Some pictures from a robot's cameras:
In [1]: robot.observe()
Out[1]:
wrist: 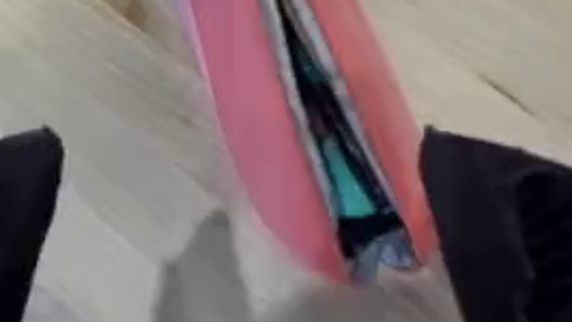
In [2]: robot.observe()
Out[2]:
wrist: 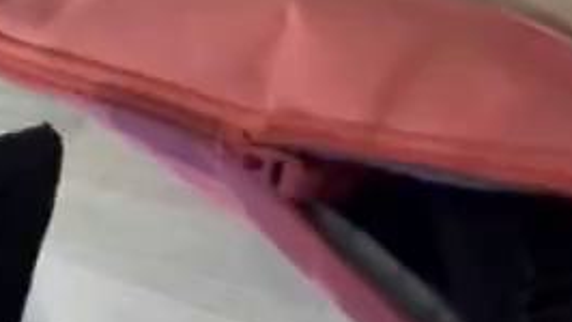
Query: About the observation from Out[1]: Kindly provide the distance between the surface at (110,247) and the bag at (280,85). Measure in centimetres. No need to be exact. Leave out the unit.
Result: 14
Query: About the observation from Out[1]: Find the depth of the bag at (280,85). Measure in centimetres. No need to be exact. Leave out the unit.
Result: 33
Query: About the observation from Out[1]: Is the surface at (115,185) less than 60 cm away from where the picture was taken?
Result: yes
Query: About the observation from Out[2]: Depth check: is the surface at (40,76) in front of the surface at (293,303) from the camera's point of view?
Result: yes
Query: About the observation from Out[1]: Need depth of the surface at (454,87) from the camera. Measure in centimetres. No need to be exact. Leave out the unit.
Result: 42
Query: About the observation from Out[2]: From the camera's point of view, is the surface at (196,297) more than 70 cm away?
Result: no
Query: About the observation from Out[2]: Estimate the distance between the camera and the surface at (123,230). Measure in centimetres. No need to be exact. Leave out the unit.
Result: 36
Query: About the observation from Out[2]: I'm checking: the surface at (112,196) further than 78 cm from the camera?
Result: no
